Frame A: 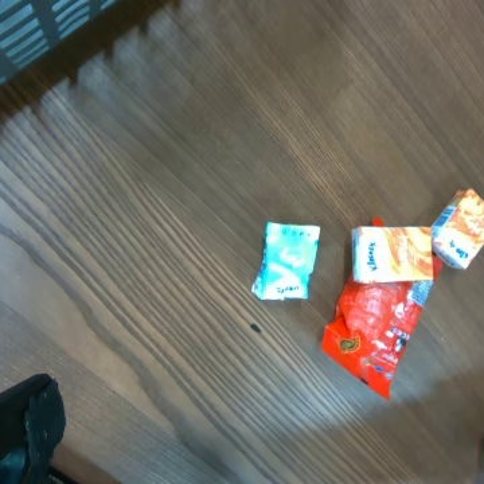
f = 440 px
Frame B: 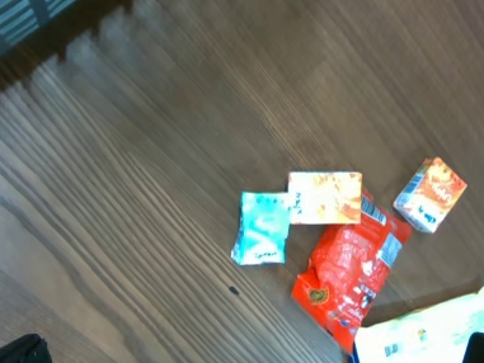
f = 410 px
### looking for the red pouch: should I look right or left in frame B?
right

